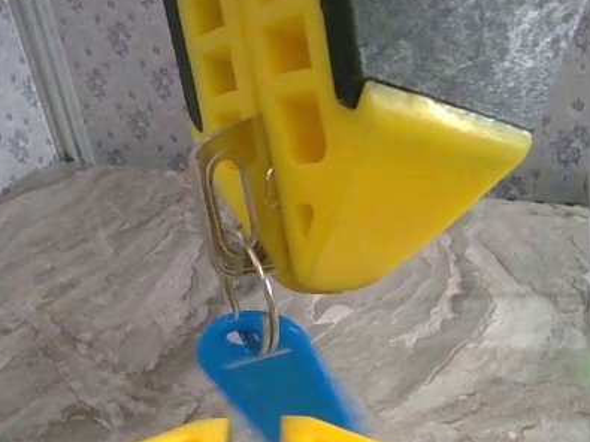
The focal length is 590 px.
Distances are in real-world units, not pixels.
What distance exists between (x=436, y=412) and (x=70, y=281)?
0.378 m

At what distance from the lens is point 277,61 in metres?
0.089

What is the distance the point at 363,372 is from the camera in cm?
45.1

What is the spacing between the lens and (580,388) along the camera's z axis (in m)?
0.424

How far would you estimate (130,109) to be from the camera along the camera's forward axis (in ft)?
2.824

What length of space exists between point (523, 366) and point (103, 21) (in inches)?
26.74

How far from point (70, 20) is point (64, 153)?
0.211 m

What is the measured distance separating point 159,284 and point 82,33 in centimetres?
44.9

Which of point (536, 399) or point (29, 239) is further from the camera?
point (29, 239)

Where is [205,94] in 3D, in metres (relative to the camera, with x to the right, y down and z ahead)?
(-0.016, -0.023, 0.106)

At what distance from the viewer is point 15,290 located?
581 mm

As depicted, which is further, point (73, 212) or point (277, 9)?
point (73, 212)

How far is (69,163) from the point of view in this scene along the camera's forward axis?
0.847 metres

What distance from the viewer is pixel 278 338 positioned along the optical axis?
102 mm

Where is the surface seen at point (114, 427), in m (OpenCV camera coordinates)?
(-0.134, 0.153, 0.420)

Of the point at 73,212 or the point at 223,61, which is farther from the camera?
the point at 73,212

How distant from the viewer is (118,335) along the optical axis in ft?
1.667
